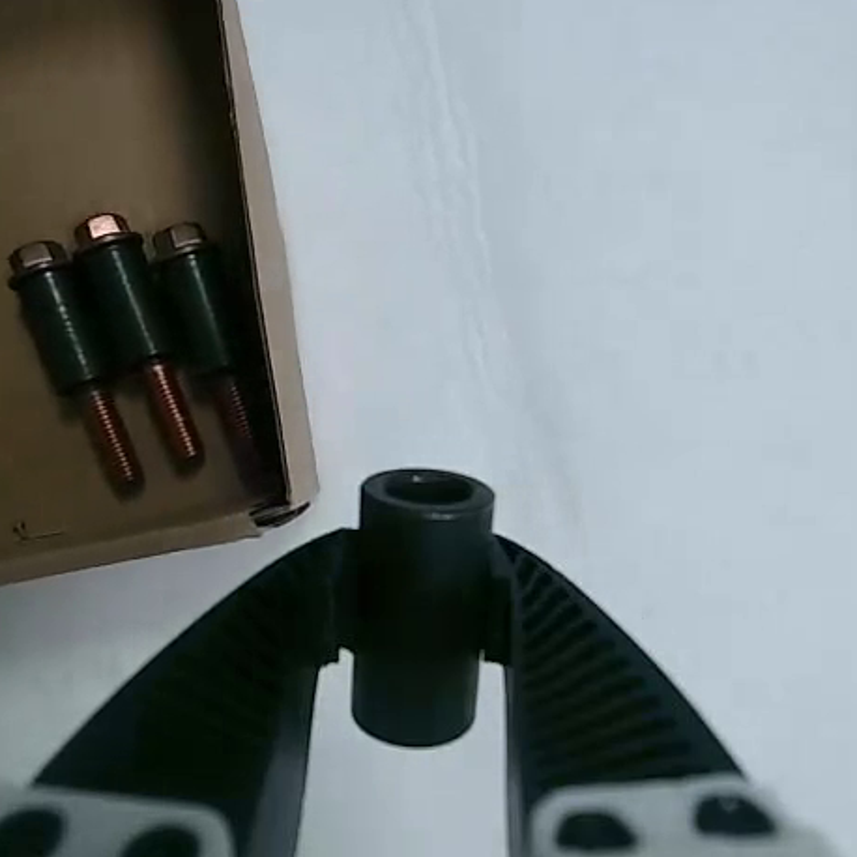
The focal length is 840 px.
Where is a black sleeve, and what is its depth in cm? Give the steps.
Pixel: (423, 610)
Endpoints: (423, 470), (423, 747)
Size in the image = 747 - 470 = 277 px
Actual size ≈ 4.5 cm
Distance = focal length · actual size / size in the image = 840 · 4.5 / 277 = 13.6 cm
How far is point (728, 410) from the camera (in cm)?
24.6
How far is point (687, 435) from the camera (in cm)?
24.7
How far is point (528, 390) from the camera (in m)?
0.249
